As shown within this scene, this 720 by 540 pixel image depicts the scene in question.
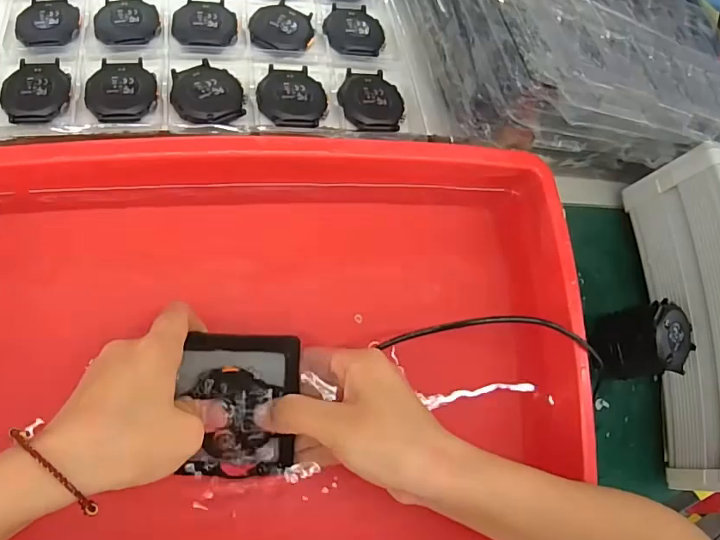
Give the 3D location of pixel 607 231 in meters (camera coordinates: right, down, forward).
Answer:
(0.235, -0.039, 0.458)

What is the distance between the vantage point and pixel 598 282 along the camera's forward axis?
448mm

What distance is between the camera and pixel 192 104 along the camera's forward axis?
1.054ft

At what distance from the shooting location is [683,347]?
14.05 inches

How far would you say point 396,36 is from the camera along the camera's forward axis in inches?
15.75

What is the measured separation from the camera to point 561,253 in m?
0.336

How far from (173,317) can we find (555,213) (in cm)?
25.2

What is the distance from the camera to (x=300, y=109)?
35.2cm

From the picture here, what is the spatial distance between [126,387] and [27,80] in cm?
22.2

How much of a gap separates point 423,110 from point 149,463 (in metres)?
0.302

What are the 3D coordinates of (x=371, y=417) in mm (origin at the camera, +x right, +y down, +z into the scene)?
(7, 70, 249)

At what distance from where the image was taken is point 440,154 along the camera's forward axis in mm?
321

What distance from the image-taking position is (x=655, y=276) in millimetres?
431

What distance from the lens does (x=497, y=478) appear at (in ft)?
0.817

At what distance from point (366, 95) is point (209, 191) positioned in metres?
0.152

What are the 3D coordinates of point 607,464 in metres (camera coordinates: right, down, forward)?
(0.230, 0.161, 0.413)
